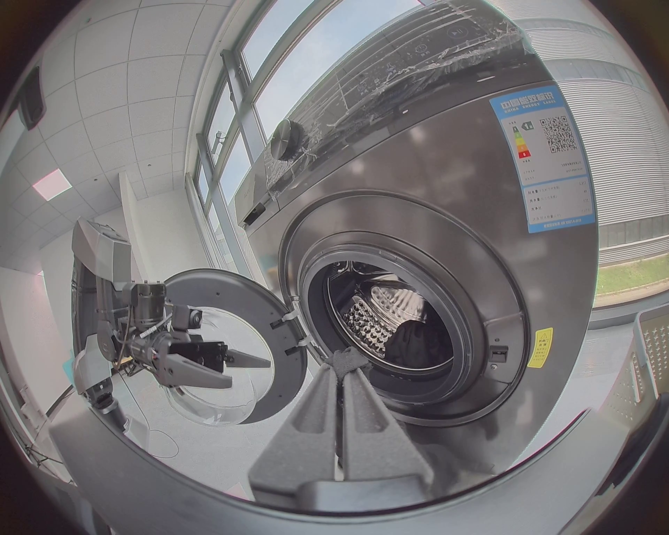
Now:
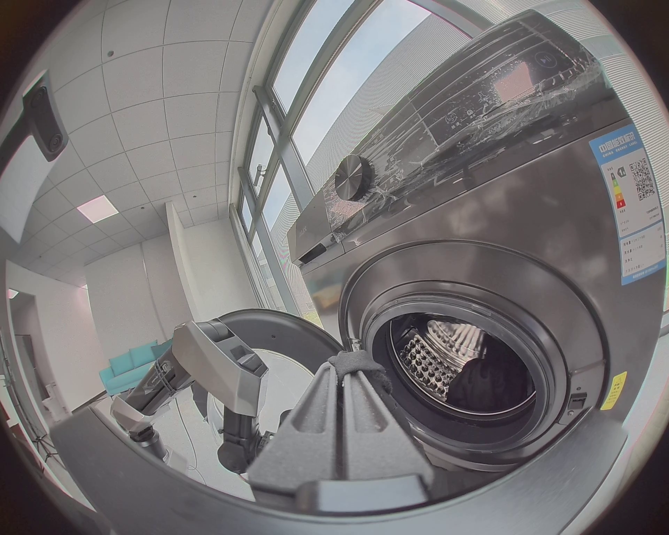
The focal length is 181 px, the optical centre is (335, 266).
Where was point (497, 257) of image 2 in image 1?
[398, 205]
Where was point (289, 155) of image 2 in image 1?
[250, 123]
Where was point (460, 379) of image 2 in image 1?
[395, 338]
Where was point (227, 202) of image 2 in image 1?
[183, 171]
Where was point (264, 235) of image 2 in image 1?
[220, 207]
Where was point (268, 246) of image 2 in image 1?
[225, 219]
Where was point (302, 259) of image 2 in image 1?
[246, 220]
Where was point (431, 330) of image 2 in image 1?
[373, 295]
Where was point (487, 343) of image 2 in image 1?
[426, 310]
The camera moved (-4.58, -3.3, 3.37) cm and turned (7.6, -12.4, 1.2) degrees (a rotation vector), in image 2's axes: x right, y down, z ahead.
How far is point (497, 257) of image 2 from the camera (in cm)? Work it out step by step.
Same point in image 1: (398, 205)
Lens distortion: too large to triangulate
Depth ≈ 12.9 cm
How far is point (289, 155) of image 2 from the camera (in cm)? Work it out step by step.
Same point in image 1: (250, 123)
Lens distortion: too large to triangulate
Depth ≈ 143.5 cm
